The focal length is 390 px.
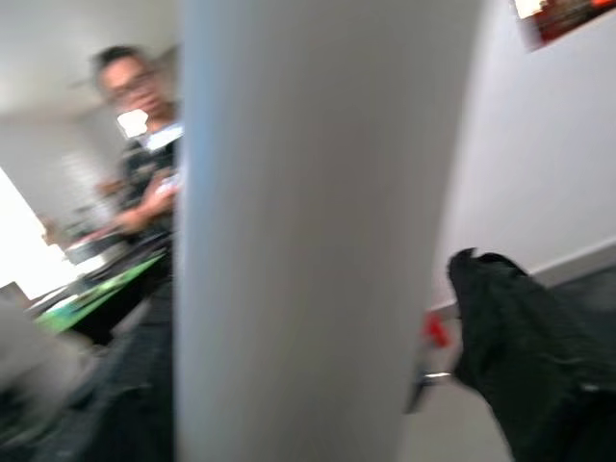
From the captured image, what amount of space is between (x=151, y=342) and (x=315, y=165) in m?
0.04

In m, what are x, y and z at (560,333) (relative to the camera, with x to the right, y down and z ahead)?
(0.041, 0.017, 0.064)

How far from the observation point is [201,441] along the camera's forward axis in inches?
2.47

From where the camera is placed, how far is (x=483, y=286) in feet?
0.27

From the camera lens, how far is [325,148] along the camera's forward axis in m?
0.06

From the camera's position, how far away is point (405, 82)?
2.14 inches

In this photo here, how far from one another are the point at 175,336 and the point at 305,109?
0.142 feet

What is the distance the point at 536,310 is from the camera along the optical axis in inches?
2.74

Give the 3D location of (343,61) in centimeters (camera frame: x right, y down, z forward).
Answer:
(0.4, -2.2, 5.1)

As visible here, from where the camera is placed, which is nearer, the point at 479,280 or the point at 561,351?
the point at 561,351

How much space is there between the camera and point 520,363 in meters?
0.07

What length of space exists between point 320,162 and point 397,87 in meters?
0.01

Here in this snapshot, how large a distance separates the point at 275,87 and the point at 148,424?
0.06 metres

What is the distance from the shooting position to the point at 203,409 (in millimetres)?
61

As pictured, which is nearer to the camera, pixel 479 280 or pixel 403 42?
pixel 403 42

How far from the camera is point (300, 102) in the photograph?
0.182 ft

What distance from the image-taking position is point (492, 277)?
0.266 feet

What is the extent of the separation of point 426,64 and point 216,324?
1.88 inches

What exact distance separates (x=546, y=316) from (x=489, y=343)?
0.01 meters

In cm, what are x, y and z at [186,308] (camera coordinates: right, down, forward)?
(-1.9, 1.3, 6.2)

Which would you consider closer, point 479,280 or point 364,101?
point 364,101
